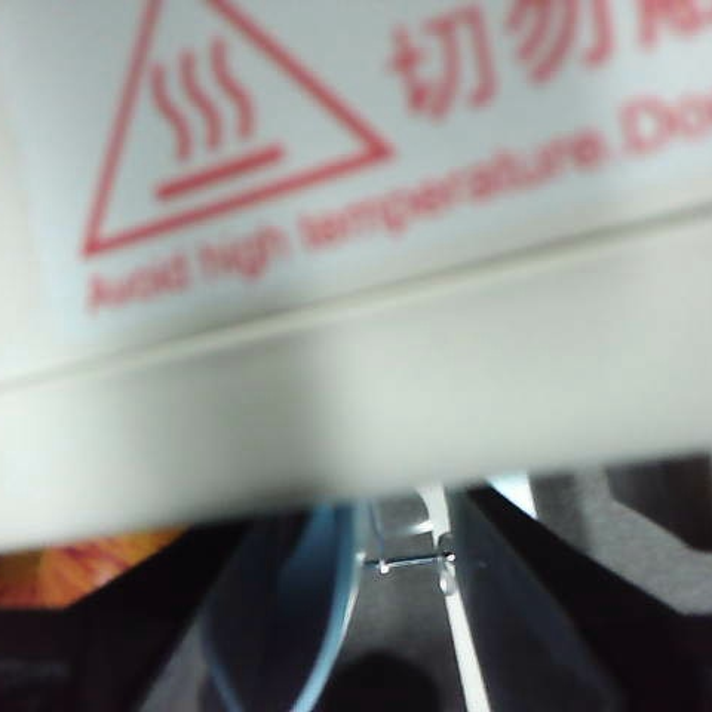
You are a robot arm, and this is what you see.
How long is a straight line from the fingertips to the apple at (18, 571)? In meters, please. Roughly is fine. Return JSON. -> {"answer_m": 0.07}
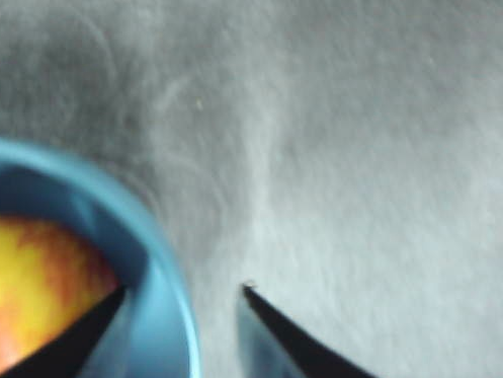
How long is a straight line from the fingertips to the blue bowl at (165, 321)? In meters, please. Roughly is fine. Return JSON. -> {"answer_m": 0.02}
